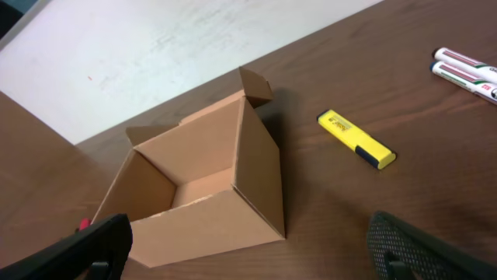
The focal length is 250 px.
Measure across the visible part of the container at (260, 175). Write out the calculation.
Real size ≈ 22.2 cm
Edge pixels: (109, 187), (278, 150)
Size in pixels = √((278 - 109)² + (187 - 150)²) = 173 px
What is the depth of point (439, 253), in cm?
6.1
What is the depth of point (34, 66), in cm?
73.0
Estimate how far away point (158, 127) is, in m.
0.43
